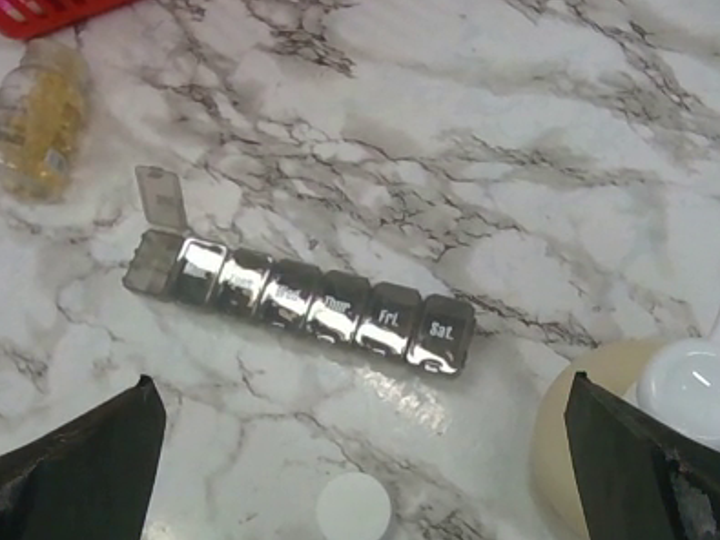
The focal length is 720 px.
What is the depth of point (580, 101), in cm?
42.6
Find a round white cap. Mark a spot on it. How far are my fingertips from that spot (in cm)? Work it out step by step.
Where the fingertips would meet: at (362, 405), depth: about 14.9 cm
Round white cap: at (352, 502), depth: about 36.1 cm
Ahead = object depth - fingertip depth = 36.1 - 14.9 = 21.2 cm
Right of the fingertips: about -1.3 cm
Down from the fingertips: about 7.7 cm
Distance = sqrt(ahead^2 + right^2 + down^2) = sqrt(21.2^2 + (-1.3)^2 + 7.7^2) = 22.6 cm
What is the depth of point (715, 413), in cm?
17.2
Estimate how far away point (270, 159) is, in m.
0.445
